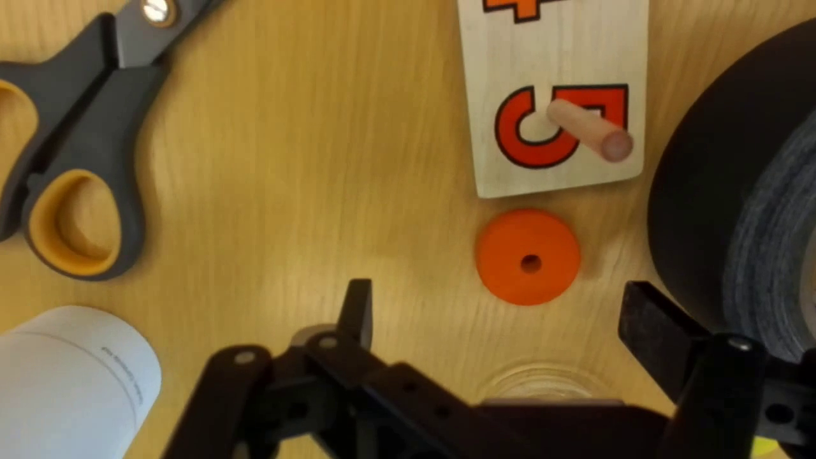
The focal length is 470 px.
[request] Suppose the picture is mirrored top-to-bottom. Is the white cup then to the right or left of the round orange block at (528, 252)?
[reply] Left.
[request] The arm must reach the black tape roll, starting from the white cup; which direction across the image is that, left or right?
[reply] Right.
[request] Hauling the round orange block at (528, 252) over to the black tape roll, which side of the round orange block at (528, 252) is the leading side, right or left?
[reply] Right.
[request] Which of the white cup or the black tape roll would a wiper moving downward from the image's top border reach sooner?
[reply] The black tape roll.
